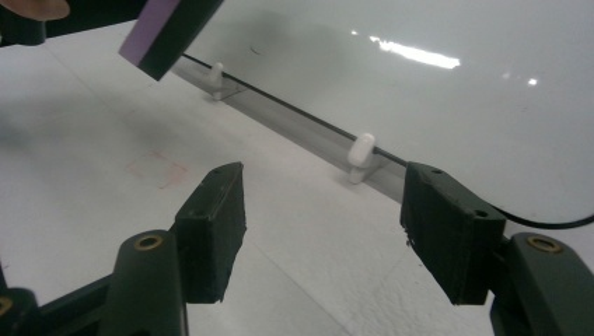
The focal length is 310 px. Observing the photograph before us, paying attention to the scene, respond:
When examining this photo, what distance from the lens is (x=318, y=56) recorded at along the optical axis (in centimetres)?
23.1

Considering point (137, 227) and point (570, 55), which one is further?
point (137, 227)

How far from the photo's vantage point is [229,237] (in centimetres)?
8.1

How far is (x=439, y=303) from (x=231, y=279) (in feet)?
0.354

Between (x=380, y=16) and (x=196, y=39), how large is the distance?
19.7 centimetres

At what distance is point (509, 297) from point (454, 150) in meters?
0.124

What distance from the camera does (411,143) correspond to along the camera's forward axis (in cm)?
18.7

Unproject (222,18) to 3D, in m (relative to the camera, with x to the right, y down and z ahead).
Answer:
(-0.073, -0.147, 0.298)

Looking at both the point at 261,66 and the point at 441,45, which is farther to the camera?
the point at 261,66

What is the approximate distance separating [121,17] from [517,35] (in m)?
0.584

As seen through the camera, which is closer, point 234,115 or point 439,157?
point 439,157

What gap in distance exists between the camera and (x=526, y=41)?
161mm

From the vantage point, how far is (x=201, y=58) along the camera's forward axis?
308 millimetres

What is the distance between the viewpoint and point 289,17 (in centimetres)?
25.1

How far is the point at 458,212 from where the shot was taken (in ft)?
0.237

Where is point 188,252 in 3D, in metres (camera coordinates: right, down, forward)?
(-0.025, 0.020, 0.070)

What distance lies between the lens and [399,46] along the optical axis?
19.7 centimetres
